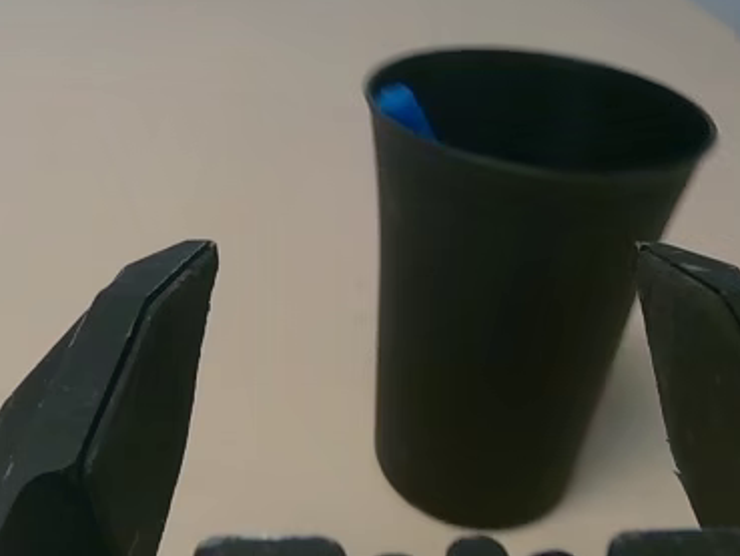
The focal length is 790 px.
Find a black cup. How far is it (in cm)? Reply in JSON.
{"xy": [530, 304], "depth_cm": 17.2}
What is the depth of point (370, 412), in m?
0.25
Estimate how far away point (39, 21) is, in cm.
60.0
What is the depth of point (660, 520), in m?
0.22
